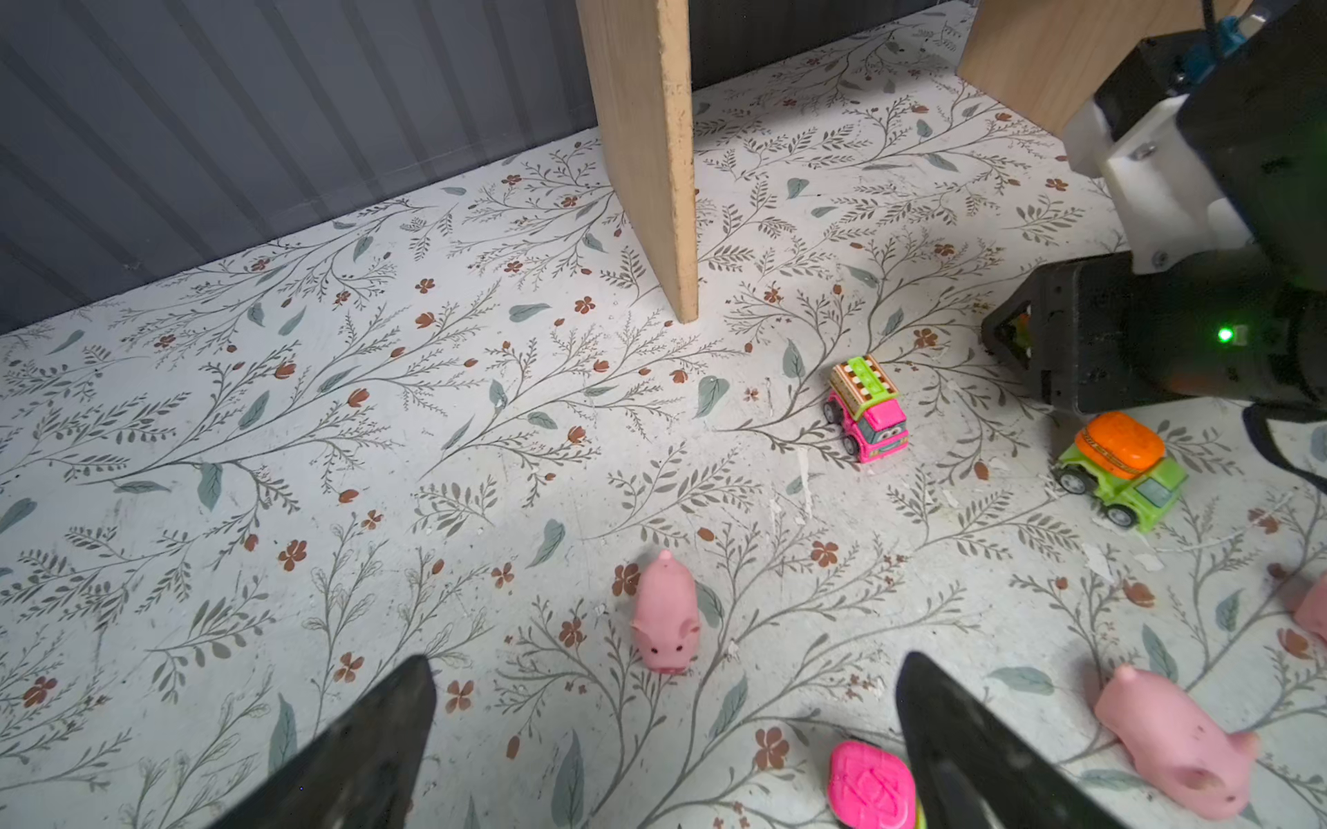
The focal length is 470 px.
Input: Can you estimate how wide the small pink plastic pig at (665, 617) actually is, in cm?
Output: 3.1 cm.
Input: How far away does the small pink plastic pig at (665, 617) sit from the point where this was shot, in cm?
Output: 20.9 cm.
